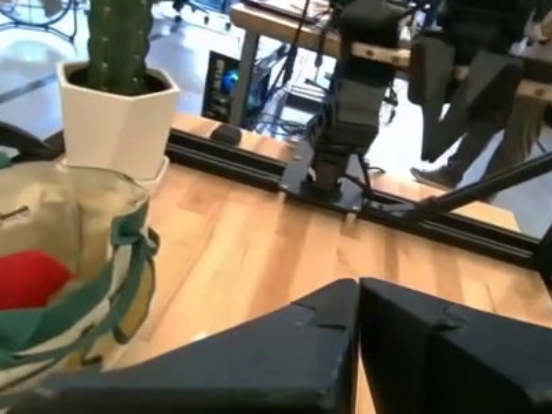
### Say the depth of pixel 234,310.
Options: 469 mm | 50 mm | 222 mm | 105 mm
469 mm

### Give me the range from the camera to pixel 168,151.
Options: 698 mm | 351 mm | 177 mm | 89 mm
698 mm

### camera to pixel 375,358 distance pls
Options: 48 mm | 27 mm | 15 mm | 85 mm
85 mm

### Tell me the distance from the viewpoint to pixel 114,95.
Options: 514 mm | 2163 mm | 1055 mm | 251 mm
514 mm

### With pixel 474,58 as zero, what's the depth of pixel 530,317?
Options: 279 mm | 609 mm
279 mm

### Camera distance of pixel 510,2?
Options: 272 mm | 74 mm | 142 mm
272 mm

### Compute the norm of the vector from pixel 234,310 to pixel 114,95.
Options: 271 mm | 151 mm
271 mm

